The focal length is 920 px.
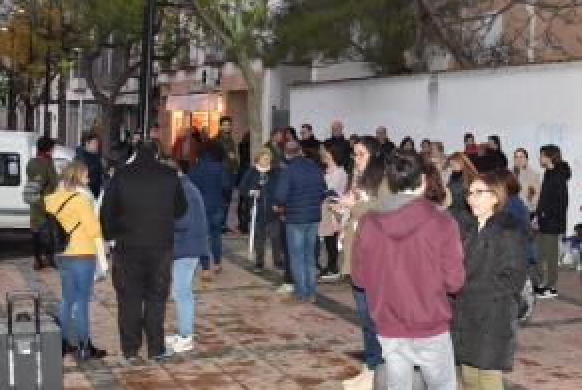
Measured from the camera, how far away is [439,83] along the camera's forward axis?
1820cm

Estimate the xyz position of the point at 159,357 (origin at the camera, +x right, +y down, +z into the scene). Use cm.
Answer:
(-114, 141, 826)

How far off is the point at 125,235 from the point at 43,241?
5.55 m

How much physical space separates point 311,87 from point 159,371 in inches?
660

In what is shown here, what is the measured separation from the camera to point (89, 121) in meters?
53.3

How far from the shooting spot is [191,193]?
342 inches

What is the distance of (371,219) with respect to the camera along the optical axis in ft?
16.7

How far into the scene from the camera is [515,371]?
7900mm

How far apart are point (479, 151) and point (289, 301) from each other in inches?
150

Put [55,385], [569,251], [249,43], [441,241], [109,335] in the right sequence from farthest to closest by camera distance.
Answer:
1. [249,43]
2. [569,251]
3. [109,335]
4. [55,385]
5. [441,241]

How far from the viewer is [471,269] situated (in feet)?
17.9

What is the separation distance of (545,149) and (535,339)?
2.85m

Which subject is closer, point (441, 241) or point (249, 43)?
point (441, 241)

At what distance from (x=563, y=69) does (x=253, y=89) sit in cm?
673

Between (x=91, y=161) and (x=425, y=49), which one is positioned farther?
(x=425, y=49)

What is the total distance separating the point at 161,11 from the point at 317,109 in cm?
721

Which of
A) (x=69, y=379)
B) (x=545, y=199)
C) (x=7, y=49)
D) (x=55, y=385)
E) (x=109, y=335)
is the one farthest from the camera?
(x=7, y=49)

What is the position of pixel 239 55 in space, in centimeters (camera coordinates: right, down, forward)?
(-104, -283, 1870)

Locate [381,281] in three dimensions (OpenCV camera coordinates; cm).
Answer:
(49, 47, 501)

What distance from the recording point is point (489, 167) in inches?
485

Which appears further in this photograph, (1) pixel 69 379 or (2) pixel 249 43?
(2) pixel 249 43

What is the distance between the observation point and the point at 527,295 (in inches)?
230

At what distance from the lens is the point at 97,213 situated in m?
8.36
